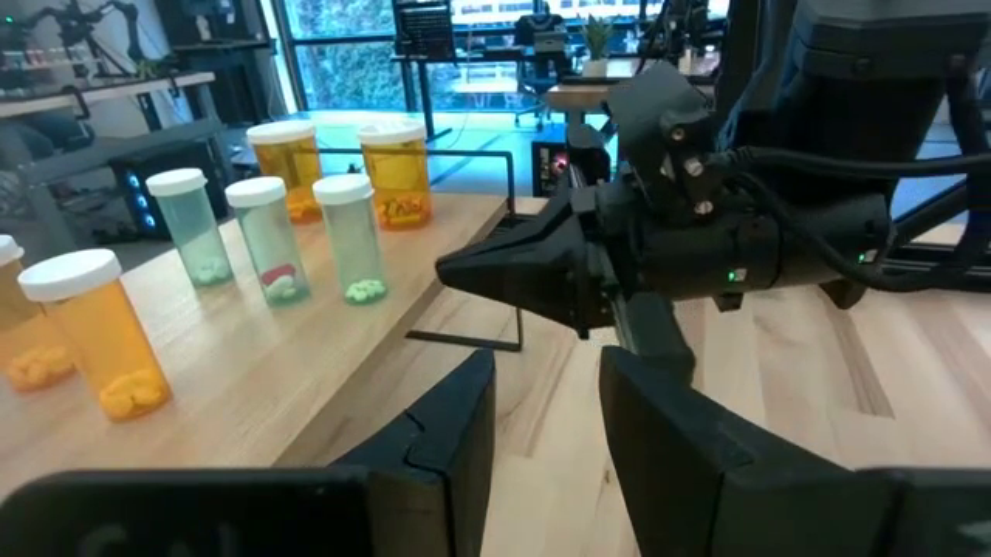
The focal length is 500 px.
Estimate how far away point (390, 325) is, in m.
0.239
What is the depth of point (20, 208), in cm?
249.9
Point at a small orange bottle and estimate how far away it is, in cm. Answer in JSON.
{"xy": [70, 283], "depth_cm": 16.2}
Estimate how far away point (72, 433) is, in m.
0.181
